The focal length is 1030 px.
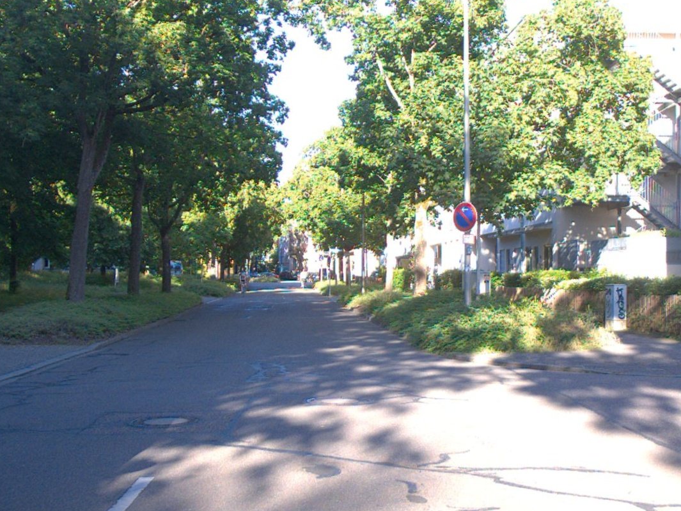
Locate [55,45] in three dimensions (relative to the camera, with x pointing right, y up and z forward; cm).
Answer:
(-750, 527, 2740)

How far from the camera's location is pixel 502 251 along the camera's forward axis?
193ft

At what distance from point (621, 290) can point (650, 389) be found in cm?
1258

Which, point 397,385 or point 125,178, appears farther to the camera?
point 125,178

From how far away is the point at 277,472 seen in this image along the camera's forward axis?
25.6 feet

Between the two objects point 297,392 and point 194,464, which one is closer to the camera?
point 194,464

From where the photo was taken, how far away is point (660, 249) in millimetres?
36614

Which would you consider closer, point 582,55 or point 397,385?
point 397,385

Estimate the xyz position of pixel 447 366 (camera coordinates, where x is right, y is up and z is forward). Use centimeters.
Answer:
(164, -162, 1588)

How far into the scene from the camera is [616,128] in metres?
32.3

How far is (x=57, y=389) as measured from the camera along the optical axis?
43.3 ft

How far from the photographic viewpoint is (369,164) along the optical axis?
150 ft

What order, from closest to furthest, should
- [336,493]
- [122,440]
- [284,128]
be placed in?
[336,493] → [122,440] → [284,128]

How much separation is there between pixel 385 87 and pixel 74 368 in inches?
916

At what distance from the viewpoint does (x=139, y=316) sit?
2893 centimetres

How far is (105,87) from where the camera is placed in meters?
26.6

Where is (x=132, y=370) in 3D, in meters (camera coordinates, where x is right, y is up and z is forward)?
(-3.14, -1.66, 15.62)

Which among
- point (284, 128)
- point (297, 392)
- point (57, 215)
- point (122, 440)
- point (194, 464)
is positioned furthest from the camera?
point (57, 215)

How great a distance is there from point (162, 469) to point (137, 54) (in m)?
16.4

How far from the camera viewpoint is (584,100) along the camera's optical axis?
104 feet

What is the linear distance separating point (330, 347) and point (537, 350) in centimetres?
406

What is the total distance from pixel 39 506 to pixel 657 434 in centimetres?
554

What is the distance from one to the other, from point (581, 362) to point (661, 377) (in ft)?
7.96
